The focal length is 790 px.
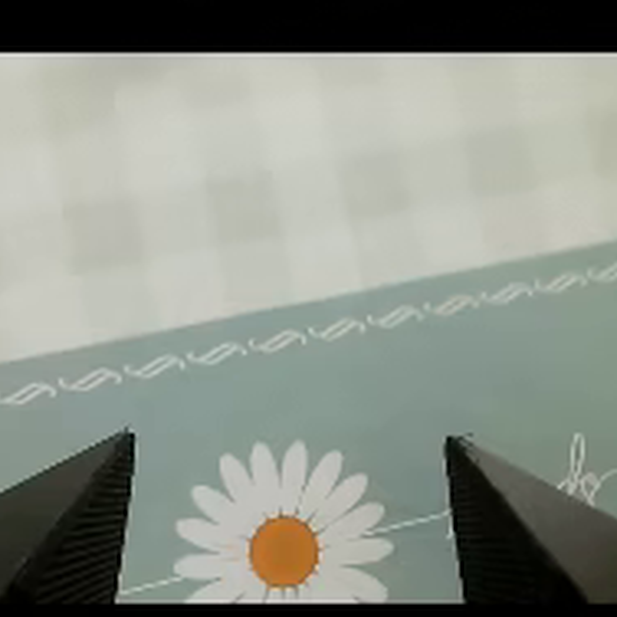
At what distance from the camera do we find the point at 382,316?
456 mm

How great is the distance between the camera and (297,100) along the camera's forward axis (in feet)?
1.517

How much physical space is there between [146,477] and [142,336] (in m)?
0.077

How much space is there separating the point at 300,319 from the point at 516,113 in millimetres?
184

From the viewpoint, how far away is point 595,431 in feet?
1.530

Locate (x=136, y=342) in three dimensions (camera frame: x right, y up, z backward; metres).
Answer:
(-0.094, -0.019, -0.431)

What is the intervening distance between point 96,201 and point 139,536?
0.184 metres

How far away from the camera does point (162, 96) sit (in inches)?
17.71

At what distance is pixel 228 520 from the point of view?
16.60 inches

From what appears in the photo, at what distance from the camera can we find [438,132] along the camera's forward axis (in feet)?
1.556

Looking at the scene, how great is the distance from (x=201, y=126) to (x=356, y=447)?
0.202 metres

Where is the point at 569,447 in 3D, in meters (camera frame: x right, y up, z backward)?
(0.153, -0.082, -0.462)

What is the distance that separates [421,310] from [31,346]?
219 millimetres

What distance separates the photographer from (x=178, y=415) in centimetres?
42.8

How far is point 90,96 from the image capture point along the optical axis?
0.444 m

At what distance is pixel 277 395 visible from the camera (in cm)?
43.8

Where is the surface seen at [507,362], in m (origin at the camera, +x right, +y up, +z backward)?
(0.117, -0.032, -0.464)

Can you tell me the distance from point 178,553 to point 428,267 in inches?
8.41
